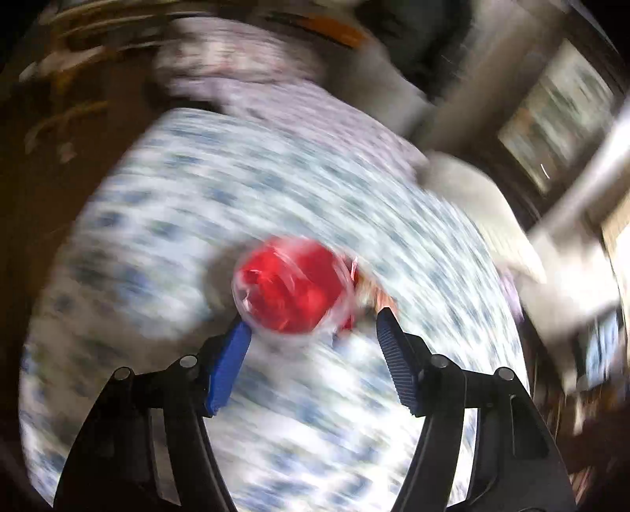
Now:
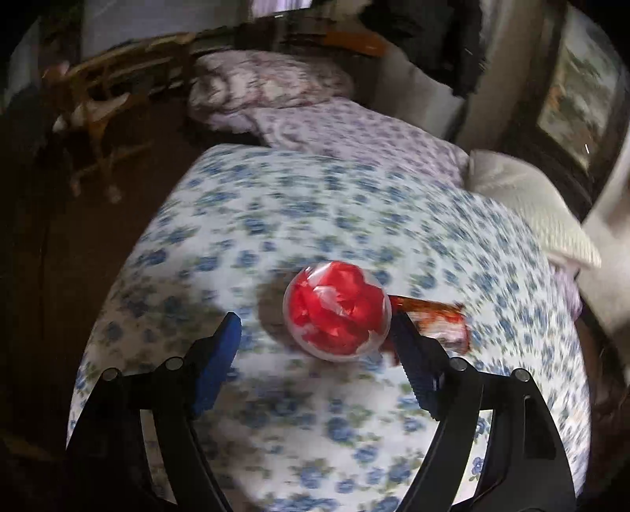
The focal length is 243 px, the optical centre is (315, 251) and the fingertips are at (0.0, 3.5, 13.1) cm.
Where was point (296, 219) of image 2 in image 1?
[261, 192]
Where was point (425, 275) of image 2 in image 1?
[381, 261]
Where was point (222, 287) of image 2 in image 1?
[179, 255]
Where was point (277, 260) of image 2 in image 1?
[239, 232]
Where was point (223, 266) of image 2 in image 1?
[183, 234]
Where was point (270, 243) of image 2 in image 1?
[233, 214]
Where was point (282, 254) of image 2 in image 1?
[245, 227]
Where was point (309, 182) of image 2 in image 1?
[275, 157]
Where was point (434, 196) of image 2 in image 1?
[394, 189]
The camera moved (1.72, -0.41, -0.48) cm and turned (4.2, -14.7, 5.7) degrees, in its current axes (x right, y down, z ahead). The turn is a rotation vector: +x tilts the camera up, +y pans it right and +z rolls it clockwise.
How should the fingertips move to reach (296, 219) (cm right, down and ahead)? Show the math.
In image 1: (261, 192)
Lens distortion: too large to triangulate
Depth by eye ≈ 19.9 cm
Right of the camera = (x - centre x) * depth / focal length = (296 - 315) * 19.9 / 243 = -1.6 cm
Down from the camera = (y - centre y) * depth / focal length = (219 - 251) * 19.9 / 243 = -2.6 cm
From the fingertips = (right, down, depth) - fingertips = (-1.6, -2.6, 19.9) - (0.0, 3.5, 13.1) = (-1.6, -6.1, 6.8) cm
Is that point where the fingertips would close? no
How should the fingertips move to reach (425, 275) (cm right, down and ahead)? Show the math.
In image 1: (381, 261)
Lens distortion: too large to triangulate
Depth by eye ≈ 18.1 cm
Right of the camera ≈ 8.8 cm
Down from the camera ≈ 1.9 cm
From the fingertips = (right, down, depth) - fingertips = (8.8, 1.9, 18.1) - (0.0, 3.5, 13.1) = (8.8, -1.6, 5.0) cm
Is that point where the fingertips would close? no
